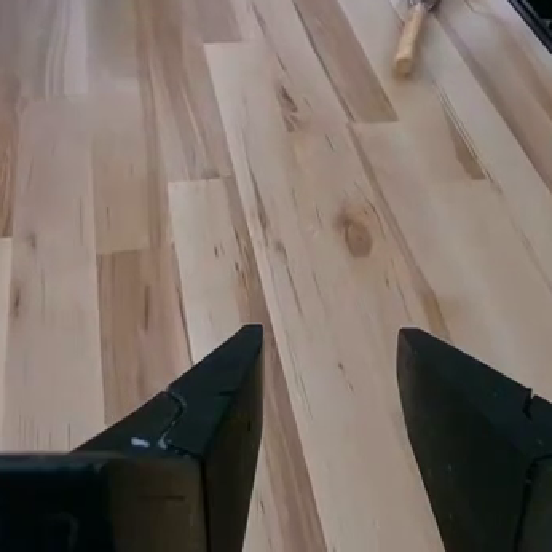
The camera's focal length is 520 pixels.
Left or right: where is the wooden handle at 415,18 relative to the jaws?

It's right for the wooden handle at 415,18.

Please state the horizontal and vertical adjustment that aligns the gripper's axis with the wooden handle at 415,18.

Move the gripper 3.8 inches right and 4.3 inches up.

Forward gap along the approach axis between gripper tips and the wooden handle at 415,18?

Around 16.1 inches forward.

